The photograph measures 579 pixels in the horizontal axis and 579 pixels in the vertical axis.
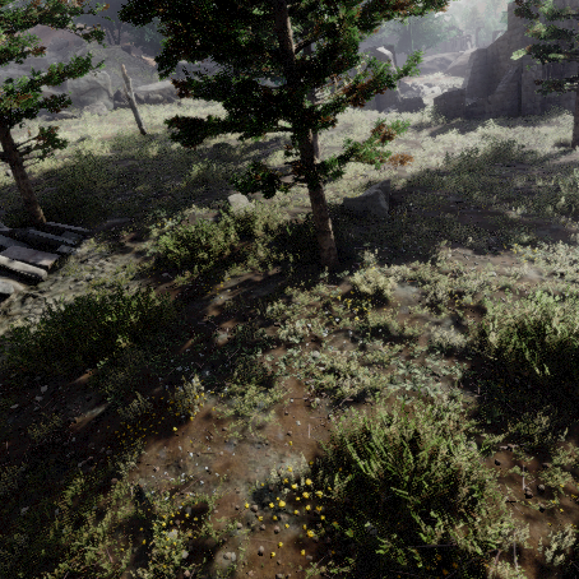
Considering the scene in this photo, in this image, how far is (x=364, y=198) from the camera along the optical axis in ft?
36.4

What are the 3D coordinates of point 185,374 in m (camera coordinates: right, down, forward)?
(-1.48, 1.19, 5.98)

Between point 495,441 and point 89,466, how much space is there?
15.5ft

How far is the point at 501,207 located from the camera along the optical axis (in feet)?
35.0

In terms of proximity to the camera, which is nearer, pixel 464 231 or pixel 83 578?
pixel 83 578

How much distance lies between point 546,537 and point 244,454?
120 inches

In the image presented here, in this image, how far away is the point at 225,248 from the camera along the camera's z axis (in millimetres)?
9232

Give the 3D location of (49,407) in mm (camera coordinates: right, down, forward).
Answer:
(-3471, 1685, 6134)

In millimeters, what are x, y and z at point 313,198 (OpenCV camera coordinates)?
(456, -1745, 7618)

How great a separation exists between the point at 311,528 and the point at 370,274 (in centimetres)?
447

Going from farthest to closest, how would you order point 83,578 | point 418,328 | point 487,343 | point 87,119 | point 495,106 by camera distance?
point 87,119
point 495,106
point 418,328
point 487,343
point 83,578

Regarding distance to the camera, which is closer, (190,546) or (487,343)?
(190,546)

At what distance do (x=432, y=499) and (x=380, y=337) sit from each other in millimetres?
2764

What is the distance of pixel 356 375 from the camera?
5692 mm

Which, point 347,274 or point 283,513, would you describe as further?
point 347,274

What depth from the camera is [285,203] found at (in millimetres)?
12169

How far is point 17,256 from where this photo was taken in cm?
1010

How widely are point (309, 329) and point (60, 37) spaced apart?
8793 centimetres

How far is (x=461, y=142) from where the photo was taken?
59.7 ft

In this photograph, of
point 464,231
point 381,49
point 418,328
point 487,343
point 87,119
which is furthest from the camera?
point 87,119

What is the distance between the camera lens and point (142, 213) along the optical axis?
40.2ft

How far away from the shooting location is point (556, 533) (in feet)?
12.5

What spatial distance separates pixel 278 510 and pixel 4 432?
411 centimetres
